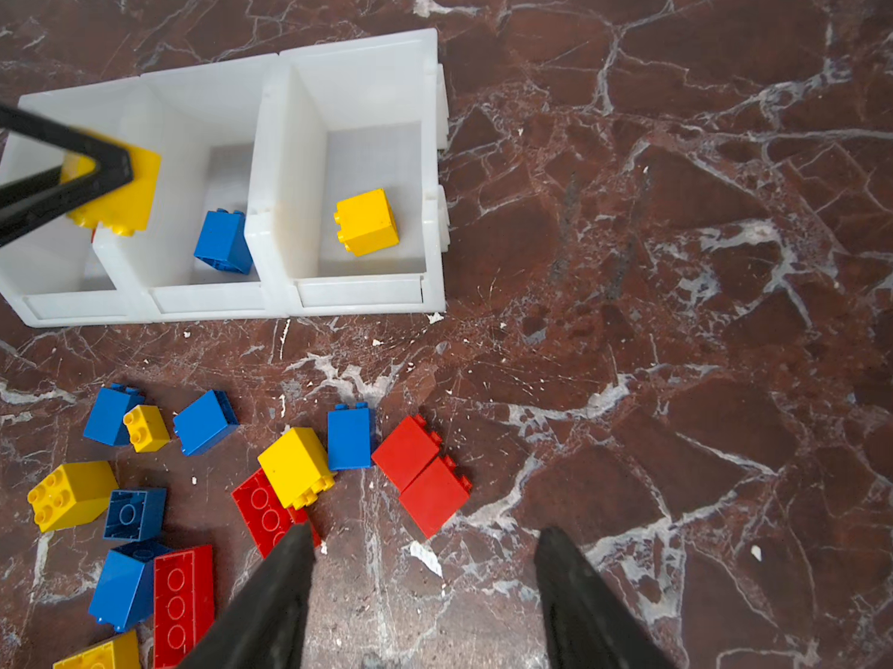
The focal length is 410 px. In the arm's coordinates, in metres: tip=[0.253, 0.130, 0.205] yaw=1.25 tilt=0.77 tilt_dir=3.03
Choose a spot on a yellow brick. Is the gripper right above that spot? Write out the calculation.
Yellow brick: at (68, 500)
Where the gripper would land: (478, 474)
Error right in the picture ≈ -0.293 m
Error up in the picture ≈ -0.022 m
Picture right, in the arm's axes = (cos(yaw), sin(yaw)) = (cos(1.25), sin(1.25)) = (0.315, 0.949)
Picture up, in the arm's axes = (-sin(yaw), cos(yaw)) = (-0.949, 0.315)
Move = error right * picture right + error up * picture up = -0.293 * (0.315, 0.949) + (-0.022) * (-0.949, 0.315) = (-0.071, -0.285) m
Goal = tip + move = (0.253, 0.130) + (-0.071, -0.285) = (0.182, -0.155) m
Distance to move = sqrt((-0.071)^2 + (-0.285)^2) = 0.294 m
Lined up (within 0.02 m)? 0.294 >= 0.02, so no
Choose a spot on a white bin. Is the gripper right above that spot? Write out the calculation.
White bin: at (279, 134)
Where the gripper would land: (478, 474)
Error right in the picture ≈ -0.129 m
Error up in the picture ≈ 0.213 m
Picture right, in the arm's axes = (cos(yaw), sin(yaw)) = (cos(1.25), sin(1.25)) = (0.315, 0.949)
Picture up, in the arm's axes = (-sin(yaw), cos(yaw)) = (-0.949, 0.315)
Move = error right * picture right + error up * picture up = -0.129 * (0.315, 0.949) + 0.213 * (-0.949, 0.315) = (-0.243, -0.055) m
Goal = tip + move = (0.253, 0.130) + (-0.243, -0.055) = (0.010, 0.075) m
Distance to move = sqrt((-0.243)^2 + (-0.055)^2) = 0.249 m
Lined up (within 0.02 m)? 0.249 >= 0.02, so no
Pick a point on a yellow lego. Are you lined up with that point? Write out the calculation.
Yellow lego: at (368, 226)
Where the gripper would land: (478, 474)
Error right in the picture ≈ -0.077 m
Error up in the picture ≈ 0.165 m
Picture right, in the arm's axes = (cos(yaw), sin(yaw)) = (cos(1.25), sin(1.25)) = (0.315, 0.949)
Picture up, in the arm's axes = (-sin(yaw), cos(yaw)) = (-0.949, 0.315)
Move = error right * picture right + error up * picture up = -0.077 * (0.315, 0.949) + 0.165 * (-0.949, 0.315) = (-0.181, -0.021) m
Goal = tip + move = (0.253, 0.130) + (-0.181, -0.021) = (0.072, 0.109) m
Distance to move = sqrt((-0.181)^2 + (-0.021)^2) = 0.182 m
Lined up (within 0.02 m)? 0.182 >= 0.02, so no
